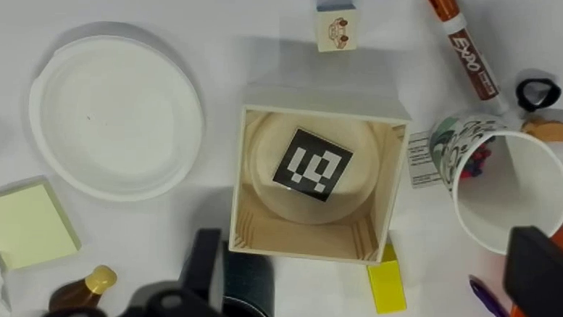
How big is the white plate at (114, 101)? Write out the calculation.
Real span: about 14.8 cm
Endpoints: (45, 67), (188, 171)
Span in the image = sqrt((188 - 45)^2 + (171 - 67)^2) = 177 px
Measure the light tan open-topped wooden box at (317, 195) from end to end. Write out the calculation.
Real span: about 14.6 cm
Endpoints: (311, 257), (328, 91)
Span in the image = sqrt((328 - 311)^2 + (257 - 91)^2) = 167 px
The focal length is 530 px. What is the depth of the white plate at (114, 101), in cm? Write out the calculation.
Depth = focal length * real span / span in the image = 530 * 14.8 / 177 = 44.3 cm
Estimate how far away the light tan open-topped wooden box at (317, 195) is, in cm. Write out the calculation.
Depth = focal length * real span / span in the image = 530 * 14.6 / 167 = 46.3 cm
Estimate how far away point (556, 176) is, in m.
0.373
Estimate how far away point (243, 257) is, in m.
0.510
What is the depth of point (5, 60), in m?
0.459
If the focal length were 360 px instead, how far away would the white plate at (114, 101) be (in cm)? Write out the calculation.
Depth = focal length * real span / span in the image = 360 * 14.8 / 177 = 30.1 cm
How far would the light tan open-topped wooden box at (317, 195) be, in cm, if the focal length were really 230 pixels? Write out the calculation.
Depth = focal length * real span / span in the image = 230 * 14.6 / 167 = 20.1 cm
